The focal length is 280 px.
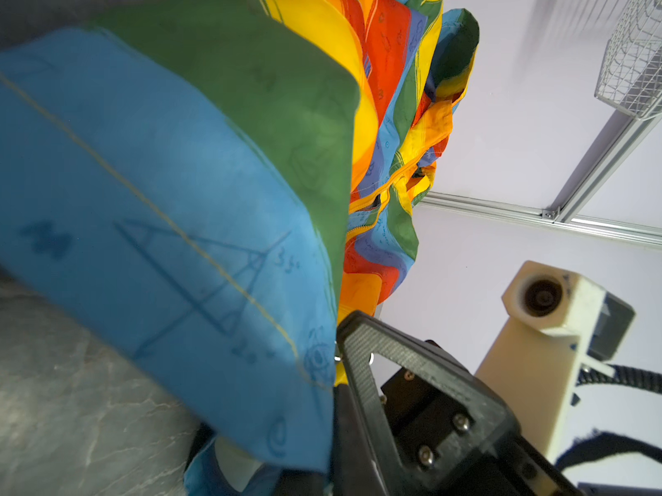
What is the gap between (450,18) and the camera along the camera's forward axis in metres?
0.376

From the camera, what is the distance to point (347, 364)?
12.2 cm

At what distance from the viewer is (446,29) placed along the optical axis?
1.279ft

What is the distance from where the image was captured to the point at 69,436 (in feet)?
0.315

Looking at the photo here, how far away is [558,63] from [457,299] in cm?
52.3

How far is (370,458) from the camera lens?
6.1 cm

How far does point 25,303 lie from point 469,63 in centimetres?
49.9

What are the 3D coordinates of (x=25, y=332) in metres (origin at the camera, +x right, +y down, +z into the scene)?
(-0.089, 0.023, 0.078)

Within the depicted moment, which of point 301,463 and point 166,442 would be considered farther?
point 166,442

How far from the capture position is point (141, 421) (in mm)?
123

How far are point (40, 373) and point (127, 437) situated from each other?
0.053 m

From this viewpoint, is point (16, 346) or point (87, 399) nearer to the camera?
point (16, 346)

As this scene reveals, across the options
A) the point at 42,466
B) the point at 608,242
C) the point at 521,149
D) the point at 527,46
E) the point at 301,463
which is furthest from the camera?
the point at 608,242

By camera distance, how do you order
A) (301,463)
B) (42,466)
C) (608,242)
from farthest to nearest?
(608,242) → (42,466) → (301,463)

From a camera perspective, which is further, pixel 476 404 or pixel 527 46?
pixel 527 46

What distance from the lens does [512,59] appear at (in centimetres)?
53.5

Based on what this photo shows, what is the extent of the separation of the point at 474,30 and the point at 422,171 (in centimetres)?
19.3

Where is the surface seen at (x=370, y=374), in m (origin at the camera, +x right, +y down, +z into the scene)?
(0.017, 0.051, 0.122)

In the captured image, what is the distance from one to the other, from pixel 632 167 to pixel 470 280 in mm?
395

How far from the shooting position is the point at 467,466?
0.127m

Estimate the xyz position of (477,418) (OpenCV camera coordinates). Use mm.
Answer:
(63, 69, 125)

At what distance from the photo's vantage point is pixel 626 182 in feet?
2.126
